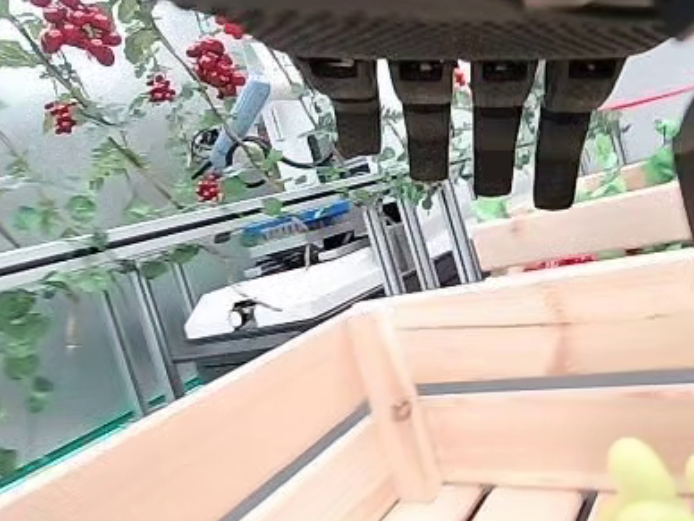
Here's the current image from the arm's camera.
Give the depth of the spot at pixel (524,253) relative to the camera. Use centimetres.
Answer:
Looks like 62.9 centimetres.
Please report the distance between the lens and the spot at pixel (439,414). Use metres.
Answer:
0.365 metres or so.
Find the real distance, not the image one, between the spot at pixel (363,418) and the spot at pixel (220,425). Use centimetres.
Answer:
Estimated: 9.9 centimetres.
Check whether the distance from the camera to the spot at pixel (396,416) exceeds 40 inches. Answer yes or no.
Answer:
no
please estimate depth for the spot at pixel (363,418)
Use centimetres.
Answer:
Approximately 38.1 centimetres.
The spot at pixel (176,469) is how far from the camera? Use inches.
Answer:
Approximately 12.0 inches.
